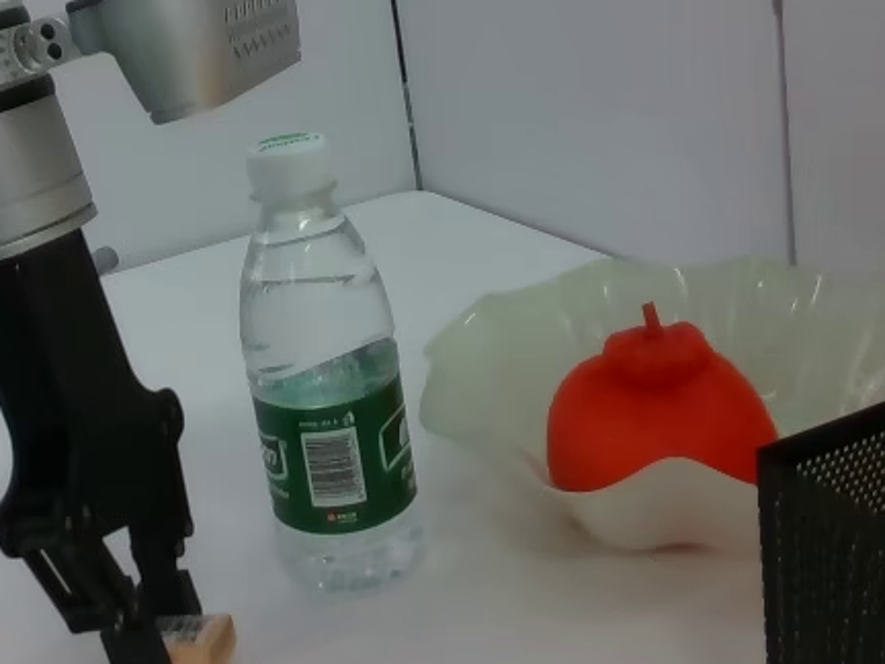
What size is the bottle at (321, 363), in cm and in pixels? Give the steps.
Real span ≈ 18.1 cm
Opposite edges: (287, 135), (356, 587)
Span in the image = √((356 - 287)² + (587 - 135)²) = 457 px
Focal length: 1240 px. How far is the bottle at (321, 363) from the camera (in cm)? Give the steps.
Distance from the camera = focal length × real span / span in the image = 1240 × 18.1 / 457 = 49.1 cm
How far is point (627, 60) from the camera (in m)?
0.733
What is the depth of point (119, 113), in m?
0.921
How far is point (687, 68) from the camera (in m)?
0.687
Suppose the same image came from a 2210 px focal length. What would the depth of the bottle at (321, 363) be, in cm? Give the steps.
Distance from the camera = focal length × real span / span in the image = 2210 × 18.1 / 457 = 87.5 cm
